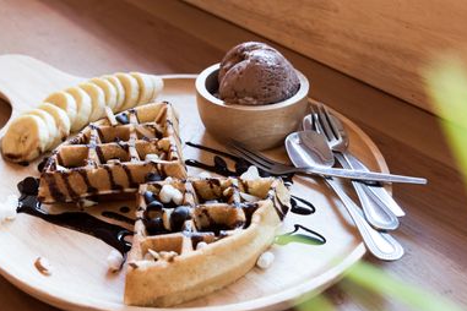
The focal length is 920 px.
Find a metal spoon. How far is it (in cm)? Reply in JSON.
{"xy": [316, 152], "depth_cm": 66.1}
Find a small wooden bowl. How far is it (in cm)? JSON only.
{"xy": [249, 116], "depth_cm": 65.4}
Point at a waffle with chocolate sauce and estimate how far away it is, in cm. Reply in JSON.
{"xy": [200, 235], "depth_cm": 54.9}
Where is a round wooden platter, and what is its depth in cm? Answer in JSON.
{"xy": [91, 254], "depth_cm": 56.8}
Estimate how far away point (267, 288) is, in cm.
54.9
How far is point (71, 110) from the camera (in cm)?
67.4
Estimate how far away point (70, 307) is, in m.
0.522
